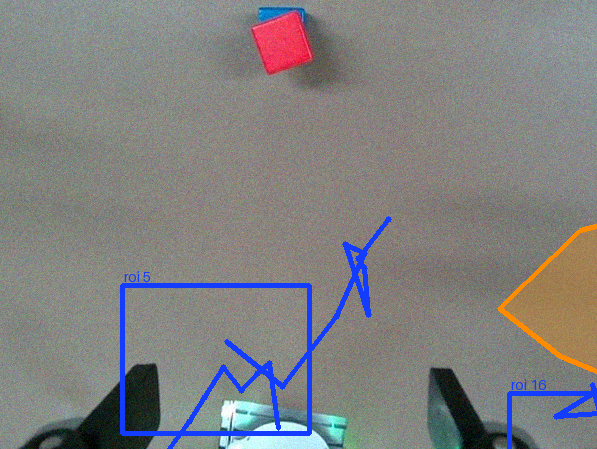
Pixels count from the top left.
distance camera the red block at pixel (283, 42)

Approx. 0.455 metres.

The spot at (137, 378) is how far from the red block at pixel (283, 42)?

Approx. 0.388 metres.

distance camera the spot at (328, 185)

Approx. 0.599 metres.

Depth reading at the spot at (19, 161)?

Approx. 0.628 metres.

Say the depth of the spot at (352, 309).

Approx. 0.658 metres.

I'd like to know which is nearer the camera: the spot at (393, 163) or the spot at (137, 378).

The spot at (137, 378).

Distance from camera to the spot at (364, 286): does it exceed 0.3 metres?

Yes.

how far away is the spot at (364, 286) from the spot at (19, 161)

Approx. 0.492 metres.

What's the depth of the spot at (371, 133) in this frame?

Approx. 0.570 metres.

